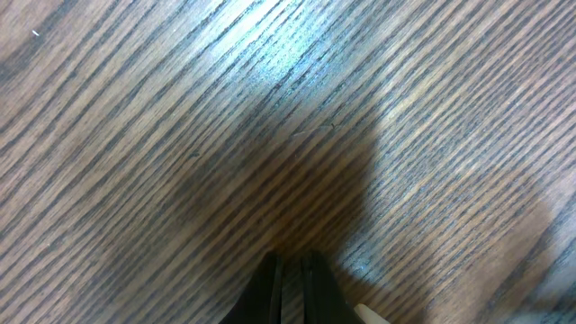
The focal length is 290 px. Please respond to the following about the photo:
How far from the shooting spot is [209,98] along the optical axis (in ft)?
0.289

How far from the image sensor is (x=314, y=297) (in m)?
0.066

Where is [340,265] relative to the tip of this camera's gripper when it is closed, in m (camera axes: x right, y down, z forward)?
(0.018, 0.000, 0.002)

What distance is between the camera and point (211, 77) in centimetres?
8.7

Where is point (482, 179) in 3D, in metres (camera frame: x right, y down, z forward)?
(0.063, 0.005, 0.094)

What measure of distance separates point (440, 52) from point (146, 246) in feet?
0.362

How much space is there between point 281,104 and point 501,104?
69 millimetres

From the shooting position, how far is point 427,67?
0.290 feet

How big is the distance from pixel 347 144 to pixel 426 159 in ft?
0.085

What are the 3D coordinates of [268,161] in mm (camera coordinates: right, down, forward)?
(-6, 0, 91)

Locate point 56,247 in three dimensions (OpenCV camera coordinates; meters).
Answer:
(-0.076, 0.027, 0.094)

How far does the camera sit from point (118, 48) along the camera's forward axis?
85 mm

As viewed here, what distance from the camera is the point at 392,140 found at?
0.091 metres

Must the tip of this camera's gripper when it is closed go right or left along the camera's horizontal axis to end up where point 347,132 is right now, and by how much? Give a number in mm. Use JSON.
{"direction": "right", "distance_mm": 19}

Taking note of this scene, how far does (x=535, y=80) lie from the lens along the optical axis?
0.294ft

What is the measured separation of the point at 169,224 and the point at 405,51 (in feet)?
0.298

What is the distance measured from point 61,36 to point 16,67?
0.016 meters

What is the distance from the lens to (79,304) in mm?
97

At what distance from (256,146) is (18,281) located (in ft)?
0.297

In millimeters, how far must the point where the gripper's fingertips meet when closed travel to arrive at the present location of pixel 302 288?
11

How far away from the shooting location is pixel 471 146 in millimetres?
92

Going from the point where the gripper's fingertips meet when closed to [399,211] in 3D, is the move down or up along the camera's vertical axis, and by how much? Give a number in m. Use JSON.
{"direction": "up", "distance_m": 0.018}
